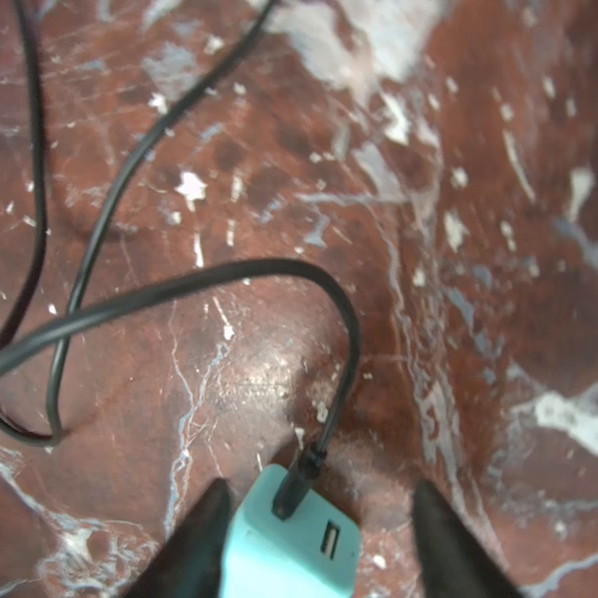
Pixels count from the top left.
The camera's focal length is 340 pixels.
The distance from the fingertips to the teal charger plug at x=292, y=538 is 0.7 inches.
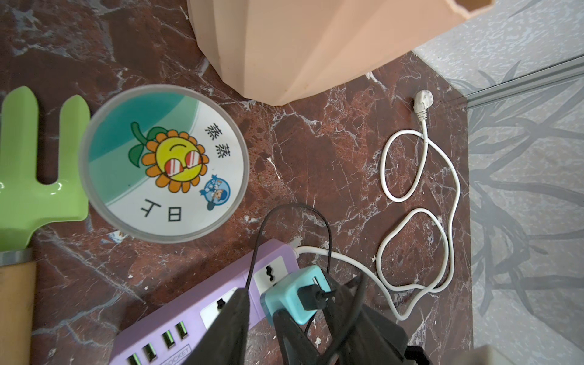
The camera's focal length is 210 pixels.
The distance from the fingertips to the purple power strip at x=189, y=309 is 4.5 inches.
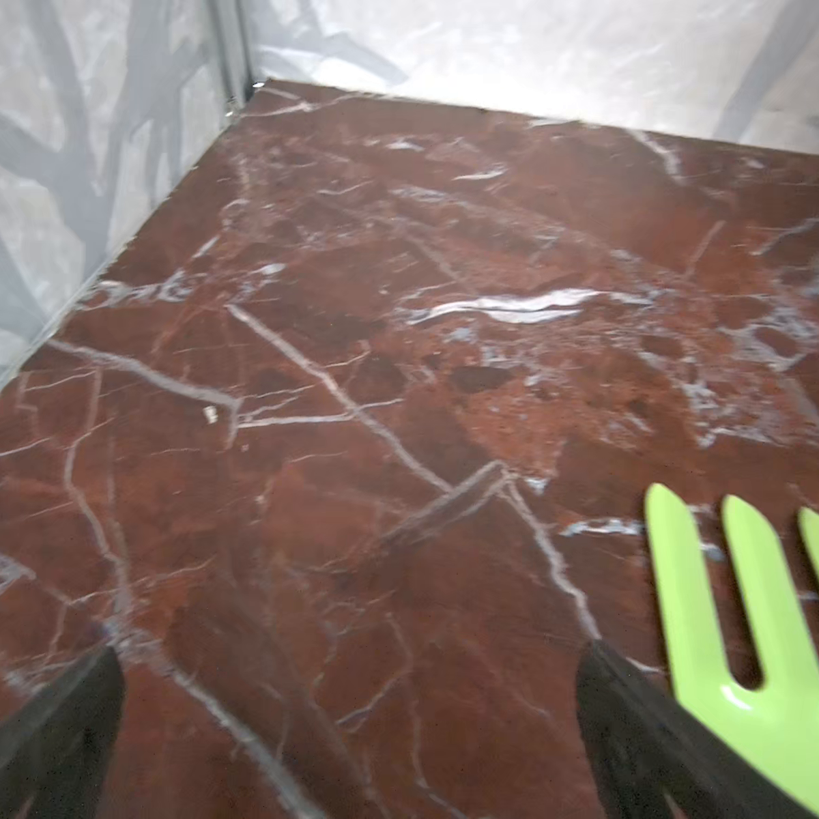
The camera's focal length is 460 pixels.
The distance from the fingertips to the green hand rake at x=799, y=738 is 5.5 inches.
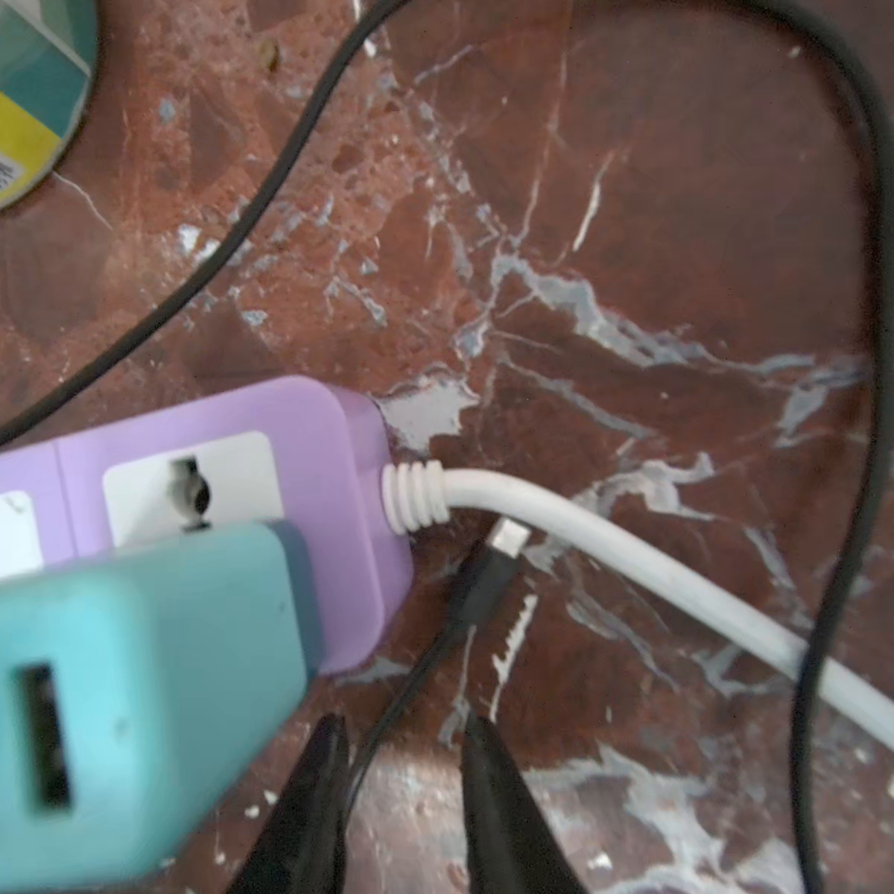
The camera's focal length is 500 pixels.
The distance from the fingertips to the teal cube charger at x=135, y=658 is 2.6 inches.
